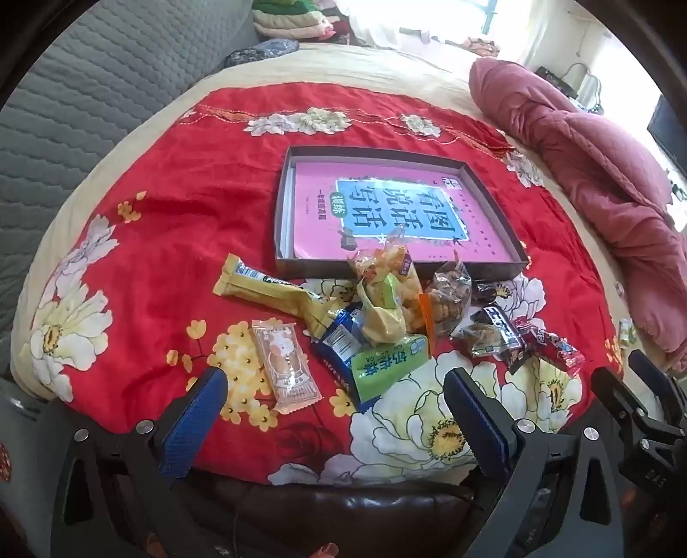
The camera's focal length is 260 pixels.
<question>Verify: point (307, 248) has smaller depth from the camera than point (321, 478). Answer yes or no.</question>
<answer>No</answer>
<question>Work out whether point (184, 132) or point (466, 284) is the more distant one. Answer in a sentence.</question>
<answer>The more distant is point (184, 132).</answer>
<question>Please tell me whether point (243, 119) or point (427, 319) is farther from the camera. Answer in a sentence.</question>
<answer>It would be point (243, 119).</answer>
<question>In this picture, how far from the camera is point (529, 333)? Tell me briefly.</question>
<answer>About 9.1 inches from the camera.</answer>
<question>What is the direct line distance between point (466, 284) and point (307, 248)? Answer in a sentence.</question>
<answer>The distance is about 6.6 inches.</answer>
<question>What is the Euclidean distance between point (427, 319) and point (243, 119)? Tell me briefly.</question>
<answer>Somewhere around 20.5 inches.</answer>
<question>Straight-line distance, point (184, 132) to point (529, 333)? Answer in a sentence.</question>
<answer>I get 25.8 inches.</answer>
